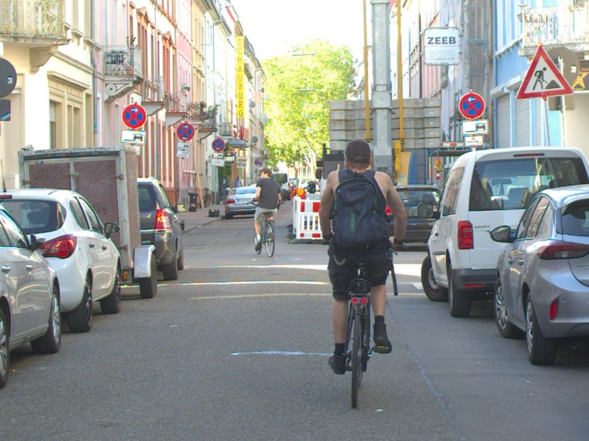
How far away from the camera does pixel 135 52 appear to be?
52.6 metres

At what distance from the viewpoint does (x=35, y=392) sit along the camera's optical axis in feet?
41.8

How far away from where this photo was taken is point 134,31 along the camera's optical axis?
56.6m

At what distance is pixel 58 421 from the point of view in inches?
436

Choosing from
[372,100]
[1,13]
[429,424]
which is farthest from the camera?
[372,100]

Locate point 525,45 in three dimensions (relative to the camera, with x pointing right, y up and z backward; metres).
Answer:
(6.40, 4.82, -47.24)

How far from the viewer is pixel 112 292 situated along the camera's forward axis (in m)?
18.3

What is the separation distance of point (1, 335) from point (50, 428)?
1.75 meters

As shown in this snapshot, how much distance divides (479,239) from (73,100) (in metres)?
26.2

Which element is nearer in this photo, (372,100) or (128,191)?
(128,191)

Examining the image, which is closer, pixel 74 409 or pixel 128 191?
pixel 74 409

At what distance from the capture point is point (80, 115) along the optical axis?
145 ft

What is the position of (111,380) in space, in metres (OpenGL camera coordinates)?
(-1.41, -1.24, -13.28)

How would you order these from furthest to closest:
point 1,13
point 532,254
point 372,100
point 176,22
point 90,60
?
point 176,22 → point 372,100 → point 90,60 → point 1,13 → point 532,254

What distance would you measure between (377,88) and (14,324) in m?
36.5

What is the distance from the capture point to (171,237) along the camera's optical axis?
85.1ft

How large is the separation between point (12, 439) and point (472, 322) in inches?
353

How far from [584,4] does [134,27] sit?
21.2 meters

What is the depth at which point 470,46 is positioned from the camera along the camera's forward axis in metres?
51.2

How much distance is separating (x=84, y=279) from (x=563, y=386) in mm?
5884

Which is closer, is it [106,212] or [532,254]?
[532,254]

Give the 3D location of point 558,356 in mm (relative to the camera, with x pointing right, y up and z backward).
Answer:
(2114, -1087, -13663)

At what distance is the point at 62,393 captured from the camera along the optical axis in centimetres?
1259
